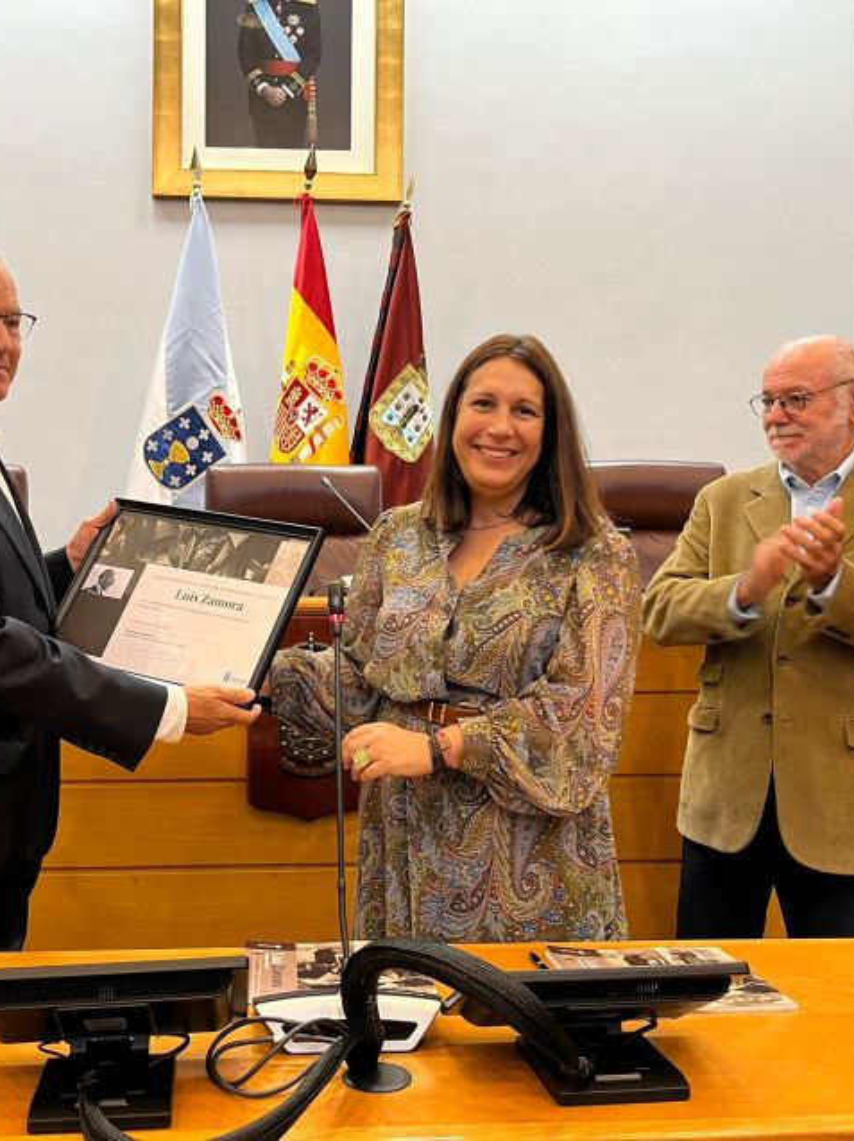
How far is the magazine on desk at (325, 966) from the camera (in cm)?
130.3
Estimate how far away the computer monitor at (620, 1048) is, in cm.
98.6
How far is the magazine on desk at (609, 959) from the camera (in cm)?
126.2
